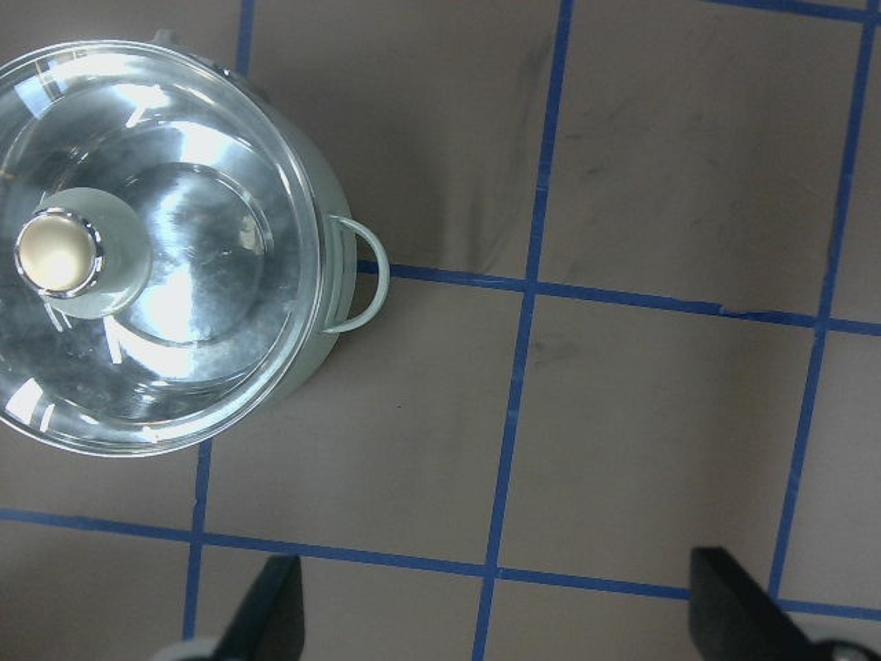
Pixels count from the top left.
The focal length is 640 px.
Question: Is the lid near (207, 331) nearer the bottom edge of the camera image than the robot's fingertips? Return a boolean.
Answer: False

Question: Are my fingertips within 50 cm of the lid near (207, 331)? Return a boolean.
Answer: True

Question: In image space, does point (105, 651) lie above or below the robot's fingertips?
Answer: Below

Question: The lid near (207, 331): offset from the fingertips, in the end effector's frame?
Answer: Left 17.4 cm, up 3.2 cm, forward 27.8 cm

